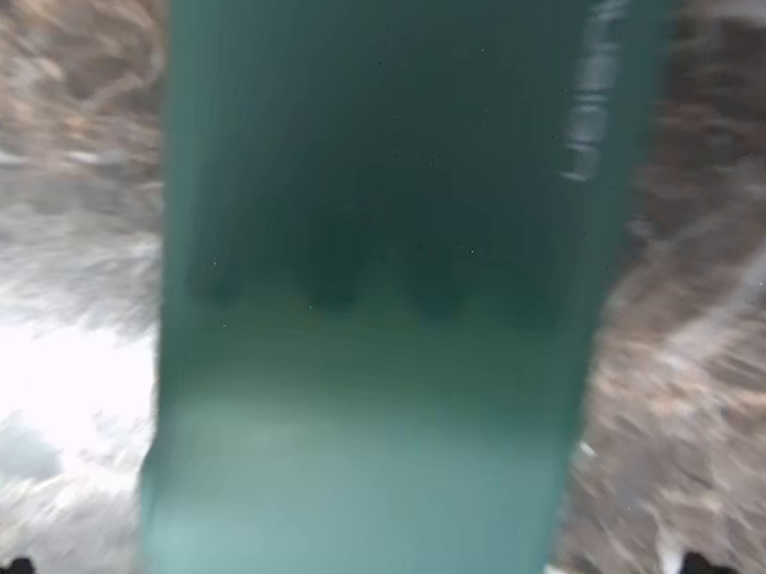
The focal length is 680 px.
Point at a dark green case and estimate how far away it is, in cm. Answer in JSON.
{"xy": [419, 29], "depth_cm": 9.7}
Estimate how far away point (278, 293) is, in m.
0.106
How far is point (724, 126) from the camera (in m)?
0.127
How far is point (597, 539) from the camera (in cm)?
15.0
